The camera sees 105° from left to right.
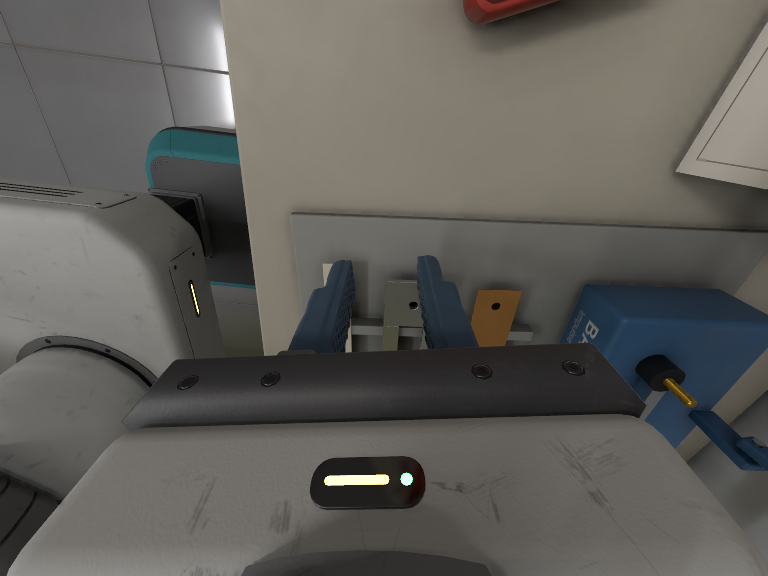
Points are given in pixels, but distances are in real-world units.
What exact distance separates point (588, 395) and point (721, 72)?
0.245 meters

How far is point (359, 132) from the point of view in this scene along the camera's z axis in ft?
0.640

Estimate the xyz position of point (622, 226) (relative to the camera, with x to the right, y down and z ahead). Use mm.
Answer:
(175, -45, 218)

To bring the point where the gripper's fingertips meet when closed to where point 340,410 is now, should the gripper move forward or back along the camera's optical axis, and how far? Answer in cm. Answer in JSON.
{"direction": "back", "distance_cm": 10.1}

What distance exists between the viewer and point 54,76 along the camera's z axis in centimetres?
86.3

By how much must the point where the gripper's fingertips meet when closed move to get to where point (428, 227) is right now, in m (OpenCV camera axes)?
(0.032, -0.037, 0.055)

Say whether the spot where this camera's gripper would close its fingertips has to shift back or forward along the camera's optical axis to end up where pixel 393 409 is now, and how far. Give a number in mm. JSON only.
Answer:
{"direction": "back", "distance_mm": 101}

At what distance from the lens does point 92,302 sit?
290 mm

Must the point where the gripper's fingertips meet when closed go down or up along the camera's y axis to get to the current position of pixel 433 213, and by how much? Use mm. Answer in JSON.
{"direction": "up", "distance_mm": 48}

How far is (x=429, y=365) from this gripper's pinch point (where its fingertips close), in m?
0.096

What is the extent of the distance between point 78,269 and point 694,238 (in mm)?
512

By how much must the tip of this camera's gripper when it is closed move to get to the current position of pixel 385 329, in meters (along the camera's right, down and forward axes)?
(0.000, 0.042, 0.084)

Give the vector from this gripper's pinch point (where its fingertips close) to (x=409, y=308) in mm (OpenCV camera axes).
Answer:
(19, 24, 73)

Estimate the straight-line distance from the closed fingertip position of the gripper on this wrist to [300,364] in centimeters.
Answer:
9.5

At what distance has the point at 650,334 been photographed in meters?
0.201

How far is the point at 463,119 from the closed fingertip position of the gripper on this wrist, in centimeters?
11.5

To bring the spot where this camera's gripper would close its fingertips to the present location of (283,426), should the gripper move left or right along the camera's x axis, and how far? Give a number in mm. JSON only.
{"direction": "left", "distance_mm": 21}

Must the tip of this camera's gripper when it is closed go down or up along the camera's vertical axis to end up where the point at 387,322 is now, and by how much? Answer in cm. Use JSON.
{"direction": "down", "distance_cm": 3.6}

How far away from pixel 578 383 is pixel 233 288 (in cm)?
133.1

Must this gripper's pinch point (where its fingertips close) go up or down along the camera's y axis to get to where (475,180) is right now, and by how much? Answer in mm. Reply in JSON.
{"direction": "up", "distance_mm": 68}
